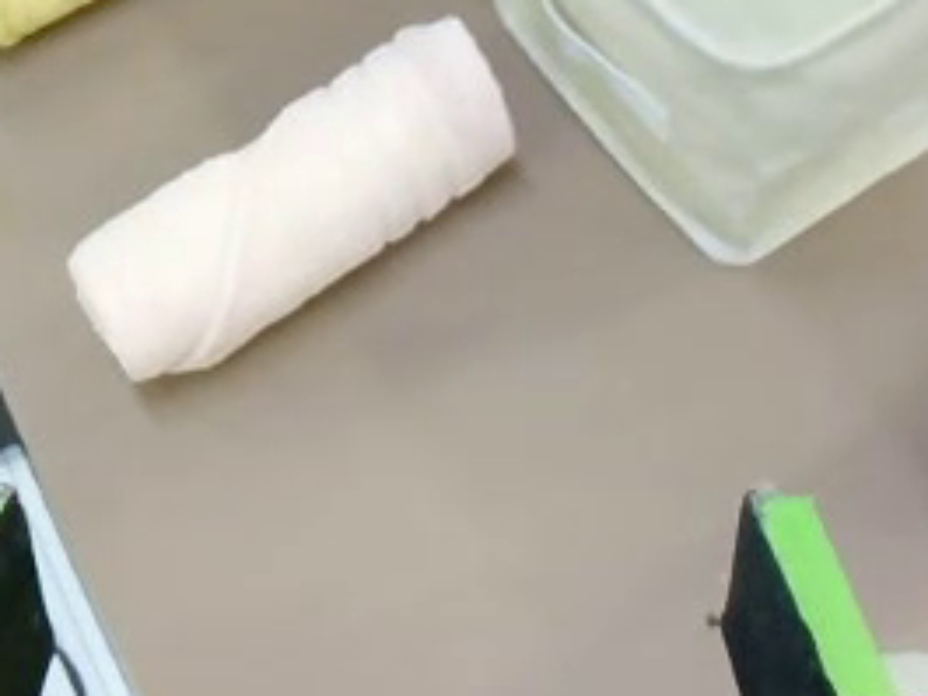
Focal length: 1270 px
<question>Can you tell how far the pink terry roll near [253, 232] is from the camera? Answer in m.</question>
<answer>about 0.566 m</answer>
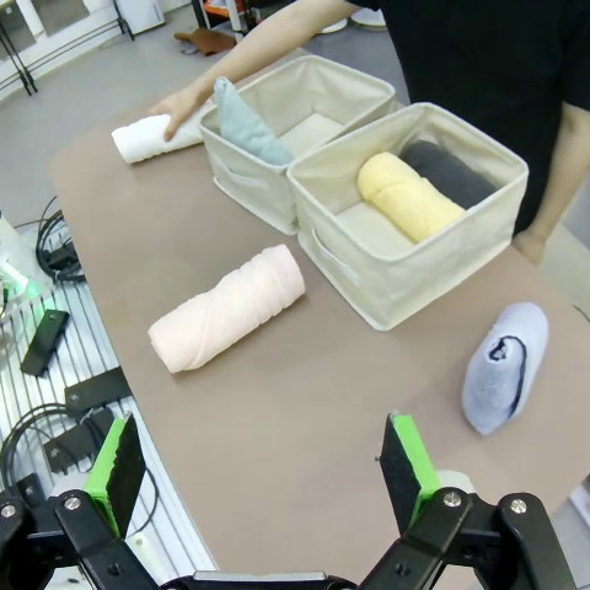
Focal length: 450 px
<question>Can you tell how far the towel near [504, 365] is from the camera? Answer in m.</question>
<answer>about 0.343 m</answer>
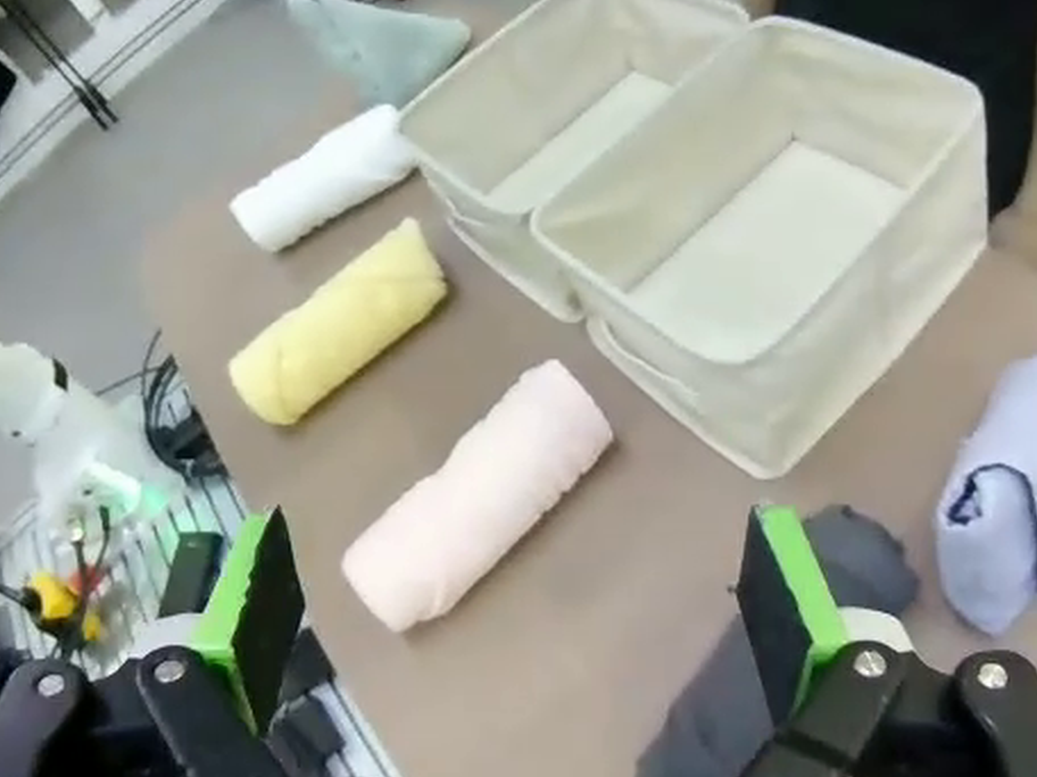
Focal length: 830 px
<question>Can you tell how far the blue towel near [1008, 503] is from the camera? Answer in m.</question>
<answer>about 0.316 m</answer>
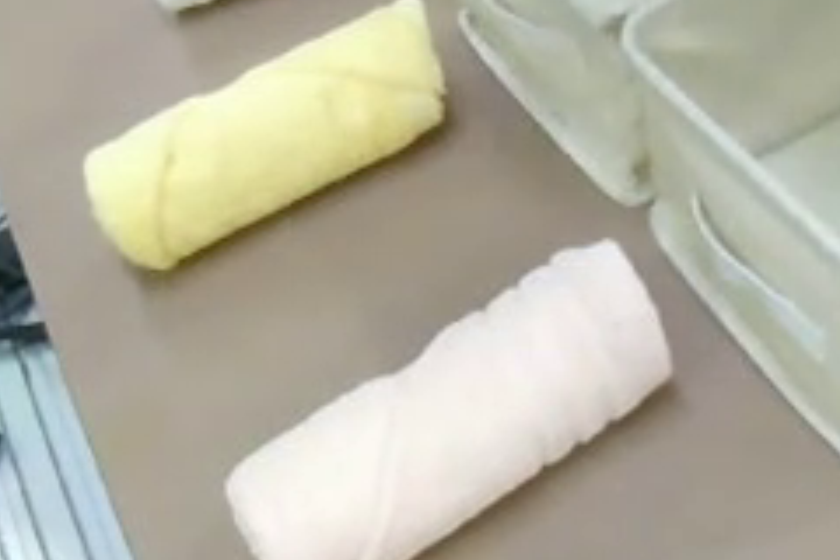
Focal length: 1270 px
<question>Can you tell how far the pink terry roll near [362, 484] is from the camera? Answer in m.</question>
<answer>about 0.562 m</answer>
